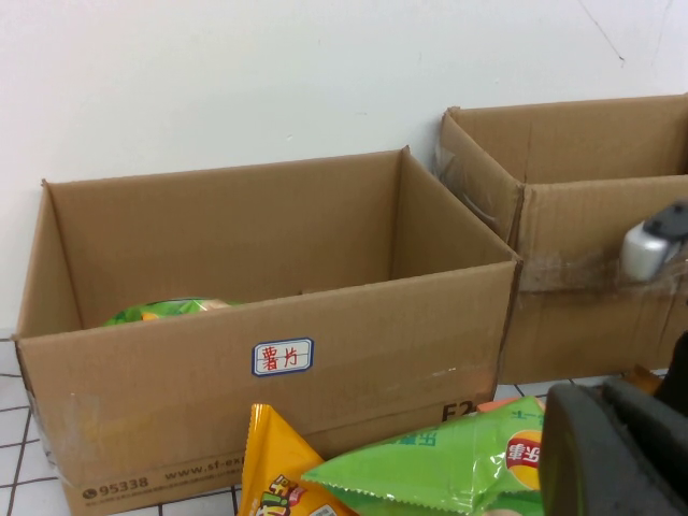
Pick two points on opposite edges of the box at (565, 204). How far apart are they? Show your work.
Physical size ≈ 25.4 cm
Edge pixels: (560, 103), (575, 376)
Size in pixels = √((575 − 560)² + (376 − 103)²) = 273 px
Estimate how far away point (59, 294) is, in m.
0.483
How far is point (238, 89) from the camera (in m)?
0.545
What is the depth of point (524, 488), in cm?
30.6
